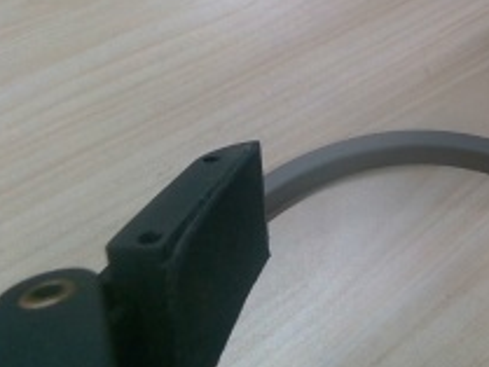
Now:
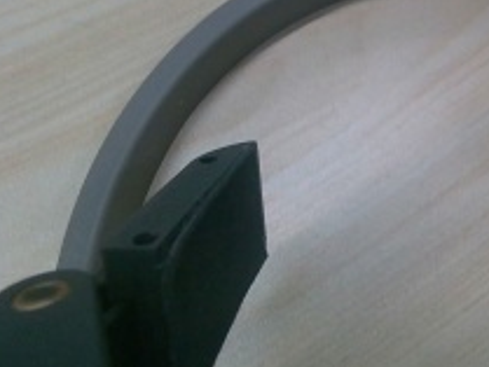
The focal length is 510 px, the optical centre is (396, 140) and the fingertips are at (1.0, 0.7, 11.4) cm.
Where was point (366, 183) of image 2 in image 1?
[331, 344]
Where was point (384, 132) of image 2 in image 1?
[345, 299]
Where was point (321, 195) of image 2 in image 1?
[297, 357]
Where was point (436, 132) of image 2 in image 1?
[385, 295]
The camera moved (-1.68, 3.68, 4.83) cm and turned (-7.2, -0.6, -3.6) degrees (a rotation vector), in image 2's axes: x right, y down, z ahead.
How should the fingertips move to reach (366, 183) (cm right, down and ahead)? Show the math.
In image 1: (331, 344)
Lens distortion: small
Corrected for the turn = (331, 344) rotated by (7.2, 0.6, 3.6) degrees = (329, 269)
Disparity in y = 269 - 183 = 86 px
Pixels from centre = 269 - 140 = 129 px
Depth = (focal length * move down - pixels from centre * move ahead) / disparity = (510 * 3.68 - 129 * 4.83) / 86 = (1876.8 - 623.07) / 86 = 1253.73 / 86 = 14.6 cm
Right of the camera = (x - centre x) * depth / focal length = (366 - 396) * 14.6 / 510 = -0.9 cm
Down from the camera = (y - centre y) * depth / focal length = (183 - 140) * 14.6 / 510 = 1.2 cm
Offset = (right, down, depth) - fingertips = (-0.9, 1.2, 14.6) - (1.0, 0.7, 11.4) = (-1.9, 0.5, 3.2) cm
Between the fingers? no
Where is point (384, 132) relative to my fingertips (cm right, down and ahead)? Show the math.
In image 1: (345, 299)
Lens distortion: small
Corrected for the turn = (345, 299) rotated by (7.2, 0.6, 3.6) degrees = (344, 228)
Disparity in y = 228 - 132 = 96 px
Pixels from centre = 228 - 140 = 88 px
Depth = (focal length * move down - pixels from centre * move ahead) / disparity = (510 * 3.68 - 88 * 4.83) / 96 = (1876.8 - 425.04) / 96 = 1451.76 / 96 = 15.1 cm
Right of the camera = (x - centre x) * depth / focal length = (384 - 396) * 15.1 / 510 = -0.4 cm
Down from the camera = (y - centre y) * depth / focal length = (132 - 140) * 15.1 / 510 = -0.2 cm
Offset = (right, down, depth) - fingertips = (-0.4, -0.2, 15.1) - (1.0, 0.7, 11.4) = (-1.4, -0.9, 3.7) cm
Between the fingers? no
